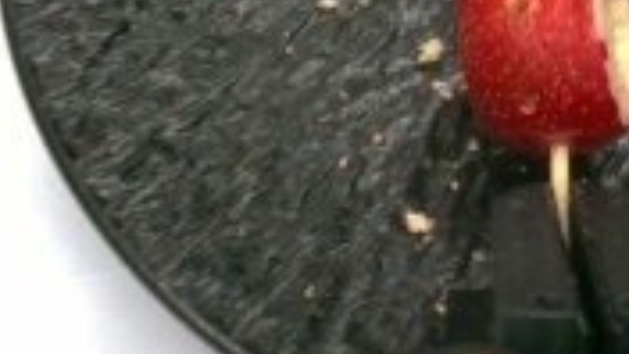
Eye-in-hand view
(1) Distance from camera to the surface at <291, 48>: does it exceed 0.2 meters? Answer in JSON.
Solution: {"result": false}
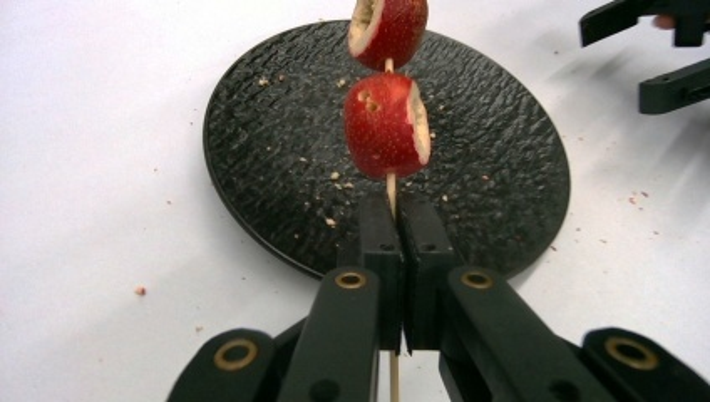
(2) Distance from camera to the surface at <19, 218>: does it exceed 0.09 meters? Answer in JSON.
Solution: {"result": true}
